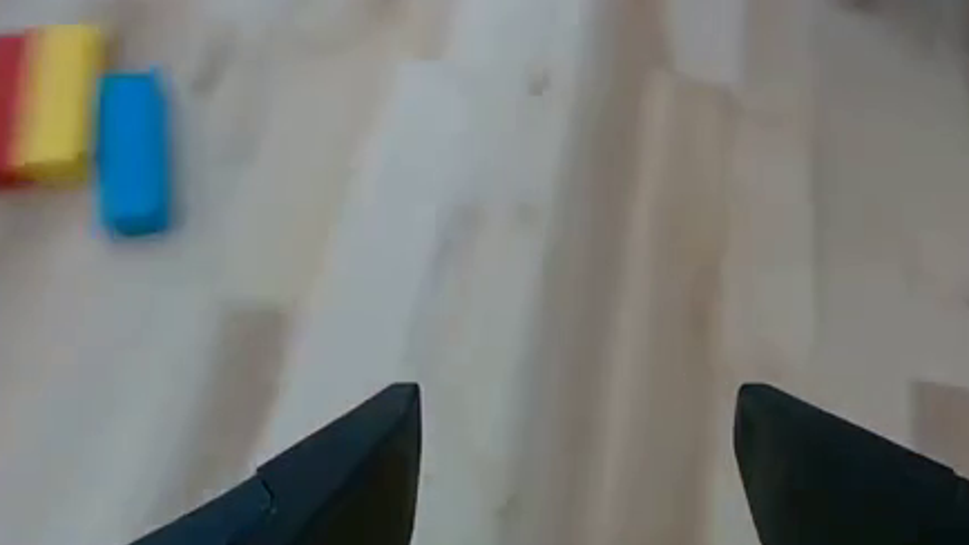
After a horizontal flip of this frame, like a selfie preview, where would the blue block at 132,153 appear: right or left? Right
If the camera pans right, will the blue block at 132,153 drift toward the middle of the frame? No
